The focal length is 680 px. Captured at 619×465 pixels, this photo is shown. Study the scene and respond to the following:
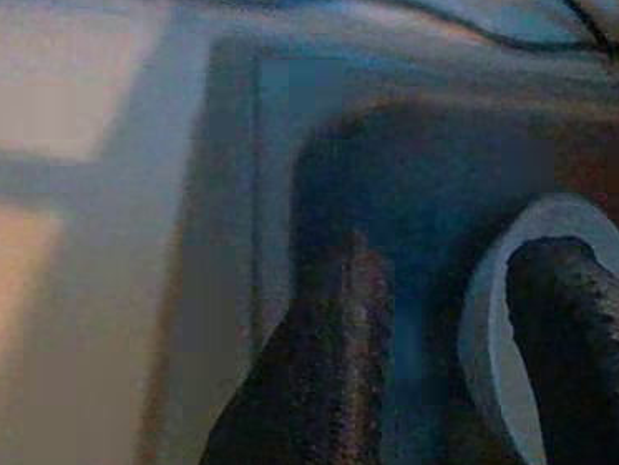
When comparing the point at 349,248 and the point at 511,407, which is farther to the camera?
the point at 511,407

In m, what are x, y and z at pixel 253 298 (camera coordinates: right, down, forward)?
(-0.015, 0.018, 0.188)

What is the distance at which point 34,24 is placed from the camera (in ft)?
1.073

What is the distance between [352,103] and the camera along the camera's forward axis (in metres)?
0.313

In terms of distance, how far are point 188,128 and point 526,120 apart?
186 mm

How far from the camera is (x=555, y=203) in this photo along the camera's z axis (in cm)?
36.1

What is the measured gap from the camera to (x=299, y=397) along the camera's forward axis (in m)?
0.069

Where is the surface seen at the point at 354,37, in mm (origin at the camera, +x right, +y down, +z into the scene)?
(25, -108, 370)

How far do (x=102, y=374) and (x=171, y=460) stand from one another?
0.030 m

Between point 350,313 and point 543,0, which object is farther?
point 543,0

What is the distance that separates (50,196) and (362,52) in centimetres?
19.1

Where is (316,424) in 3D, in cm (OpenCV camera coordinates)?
(0.1, 1.9, 6.6)

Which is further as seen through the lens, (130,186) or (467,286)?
(467,286)

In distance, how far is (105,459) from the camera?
0.141 metres

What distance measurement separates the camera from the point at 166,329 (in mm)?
173

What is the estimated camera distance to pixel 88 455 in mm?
142

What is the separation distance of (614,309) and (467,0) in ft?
1.197

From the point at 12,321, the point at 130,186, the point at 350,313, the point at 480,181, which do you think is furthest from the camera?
the point at 480,181

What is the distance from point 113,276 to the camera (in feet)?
0.622

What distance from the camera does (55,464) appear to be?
0.140 meters

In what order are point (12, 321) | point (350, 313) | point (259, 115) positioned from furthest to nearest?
point (259, 115) → point (12, 321) → point (350, 313)

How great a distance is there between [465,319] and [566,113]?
127 mm

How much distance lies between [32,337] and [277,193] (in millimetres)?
95
